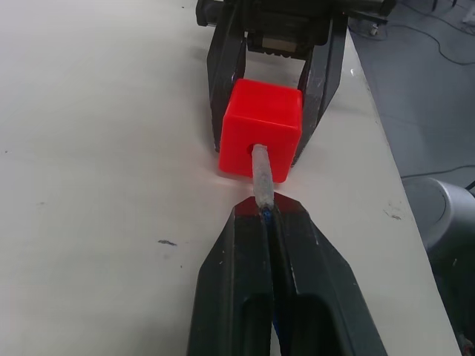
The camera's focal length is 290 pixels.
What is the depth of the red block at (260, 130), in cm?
10.8
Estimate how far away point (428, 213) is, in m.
0.324
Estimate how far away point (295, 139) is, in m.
0.109
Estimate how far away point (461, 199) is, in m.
0.318
